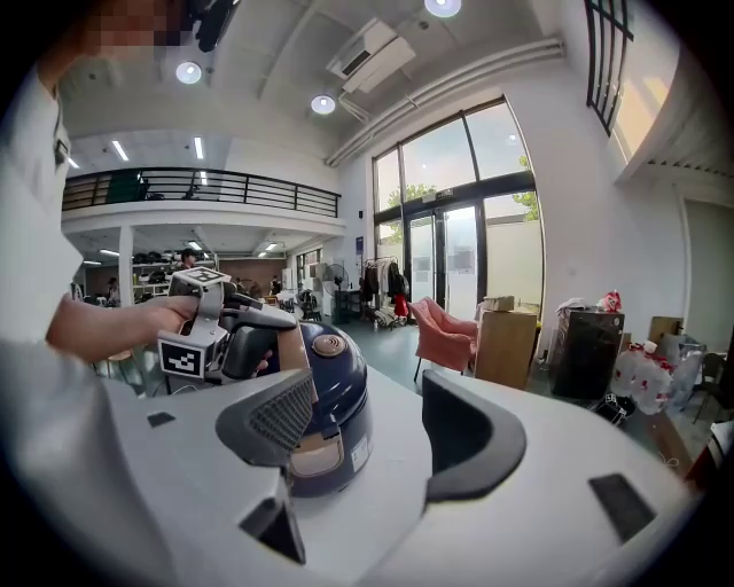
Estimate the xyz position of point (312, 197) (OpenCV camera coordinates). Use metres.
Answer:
(-1.632, -2.669, 4.634)

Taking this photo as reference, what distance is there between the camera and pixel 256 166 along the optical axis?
3.55m

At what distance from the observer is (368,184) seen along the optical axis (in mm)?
4270

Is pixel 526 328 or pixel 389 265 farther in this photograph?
pixel 389 265

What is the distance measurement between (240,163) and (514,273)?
6.44 m

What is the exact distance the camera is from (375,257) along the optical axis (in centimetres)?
453.7

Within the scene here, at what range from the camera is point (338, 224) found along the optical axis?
494.2cm

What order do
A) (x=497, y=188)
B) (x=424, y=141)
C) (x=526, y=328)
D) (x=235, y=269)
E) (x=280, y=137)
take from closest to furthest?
(x=526, y=328) < (x=497, y=188) < (x=424, y=141) < (x=280, y=137) < (x=235, y=269)

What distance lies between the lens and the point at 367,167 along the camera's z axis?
4221mm

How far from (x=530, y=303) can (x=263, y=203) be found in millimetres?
5922

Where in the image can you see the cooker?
(338, 385)

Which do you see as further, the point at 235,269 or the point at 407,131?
the point at 235,269

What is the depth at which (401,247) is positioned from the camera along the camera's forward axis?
12.809ft

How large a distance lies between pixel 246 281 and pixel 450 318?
743.4cm

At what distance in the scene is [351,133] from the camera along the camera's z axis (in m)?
4.18

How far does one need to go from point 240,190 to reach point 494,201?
543.9 cm

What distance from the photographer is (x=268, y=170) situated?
12.341 feet

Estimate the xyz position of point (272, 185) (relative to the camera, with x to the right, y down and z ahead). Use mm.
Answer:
(-2517, -2724, 3838)
